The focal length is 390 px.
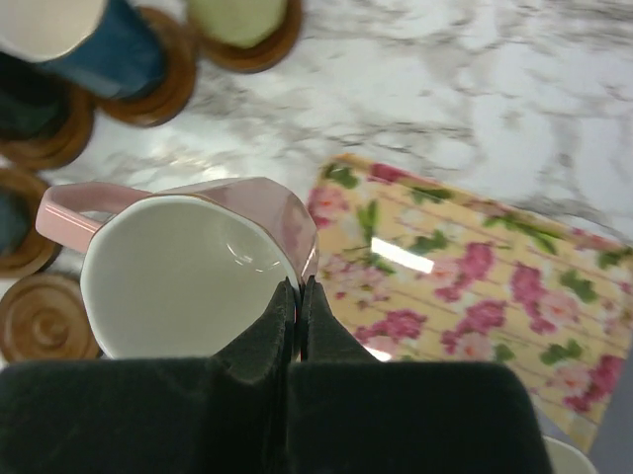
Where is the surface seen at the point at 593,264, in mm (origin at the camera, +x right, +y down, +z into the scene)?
(240, 22, 335)

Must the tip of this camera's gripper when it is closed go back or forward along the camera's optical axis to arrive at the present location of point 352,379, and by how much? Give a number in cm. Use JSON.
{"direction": "back", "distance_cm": 11.6}

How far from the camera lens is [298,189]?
1.172 ft

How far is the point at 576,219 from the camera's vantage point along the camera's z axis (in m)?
0.338

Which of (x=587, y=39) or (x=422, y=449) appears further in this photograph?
(x=587, y=39)

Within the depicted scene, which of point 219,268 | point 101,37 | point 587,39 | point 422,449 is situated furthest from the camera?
point 587,39

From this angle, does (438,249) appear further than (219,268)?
Yes

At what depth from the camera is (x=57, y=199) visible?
0.151 meters

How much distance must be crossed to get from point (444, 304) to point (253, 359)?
0.976 feet

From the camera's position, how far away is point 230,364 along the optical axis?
7.4cm

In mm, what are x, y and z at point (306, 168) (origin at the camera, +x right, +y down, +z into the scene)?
(-12, -65, 356)

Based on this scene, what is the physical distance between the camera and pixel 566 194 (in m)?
0.339

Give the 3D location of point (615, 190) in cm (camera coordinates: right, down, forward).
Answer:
(25.9, -4.3, 33.6)

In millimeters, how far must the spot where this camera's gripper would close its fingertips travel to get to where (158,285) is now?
66

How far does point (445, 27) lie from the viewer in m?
0.344

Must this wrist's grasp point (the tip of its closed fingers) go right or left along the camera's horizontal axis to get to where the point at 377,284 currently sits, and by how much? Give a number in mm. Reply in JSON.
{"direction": "right", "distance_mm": 58}

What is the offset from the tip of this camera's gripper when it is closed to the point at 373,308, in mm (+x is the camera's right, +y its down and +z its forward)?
(55, 43, 201)

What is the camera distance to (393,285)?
0.348 metres

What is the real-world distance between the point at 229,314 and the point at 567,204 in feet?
1.017

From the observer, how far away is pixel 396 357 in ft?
1.148

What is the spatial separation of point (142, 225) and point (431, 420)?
0.140m

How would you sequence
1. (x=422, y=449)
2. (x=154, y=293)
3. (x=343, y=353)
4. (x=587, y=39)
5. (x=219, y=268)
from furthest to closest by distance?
(x=587, y=39) → (x=219, y=268) → (x=154, y=293) → (x=343, y=353) → (x=422, y=449)

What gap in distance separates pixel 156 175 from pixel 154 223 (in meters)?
0.240

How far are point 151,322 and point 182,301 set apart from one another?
18 mm

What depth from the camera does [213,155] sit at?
36.3 cm

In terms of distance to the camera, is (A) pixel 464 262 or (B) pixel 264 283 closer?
(B) pixel 264 283

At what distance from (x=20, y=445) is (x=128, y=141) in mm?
390
